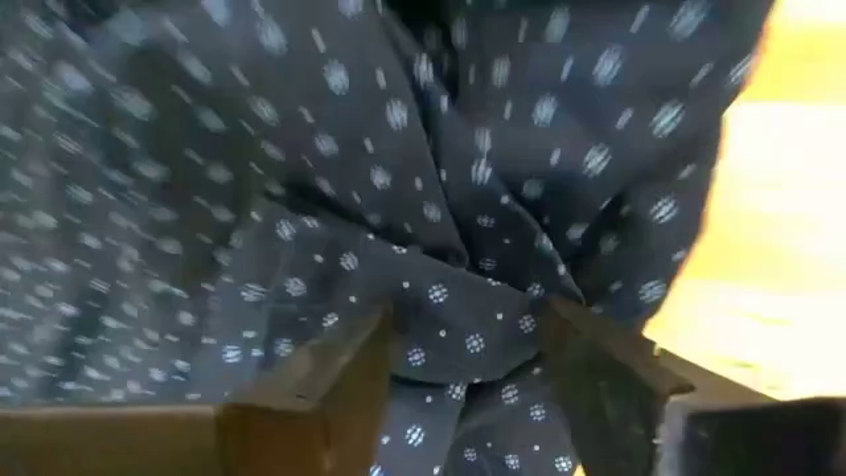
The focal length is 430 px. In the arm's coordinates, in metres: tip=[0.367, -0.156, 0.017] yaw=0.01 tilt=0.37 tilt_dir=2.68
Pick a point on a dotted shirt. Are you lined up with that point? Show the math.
Dotted shirt: pixel (469, 324)
Going straight down, the gripper lands at: (469, 313)
Offset right in the picture ≈ 0.000 m
Offset up in the picture ≈ -0.003 m
Picture right, in the arm's axes = (cos(yaw), sin(yaw)) = (cos(0.01), sin(0.01)) = (1.000, 0.010)
Picture up, in the arm's axes = (-sin(yaw), cos(yaw)) = (-0.010, 1.000)
Move = offset right × picture right + offset up × picture up = 0.000 × (1.000, 0.010) + (-0.003) × (-0.010, 1.000) = (0.000, -0.003) m
New position = tip + move = (0.367, -0.156) + (0.000, -0.003) = (0.367, -0.159) m
Distance to move = √(0.000² + (-0.003)²) = 0.003 m
Lined up (within 0.02 m)? 0.003 < 0.02, so yes
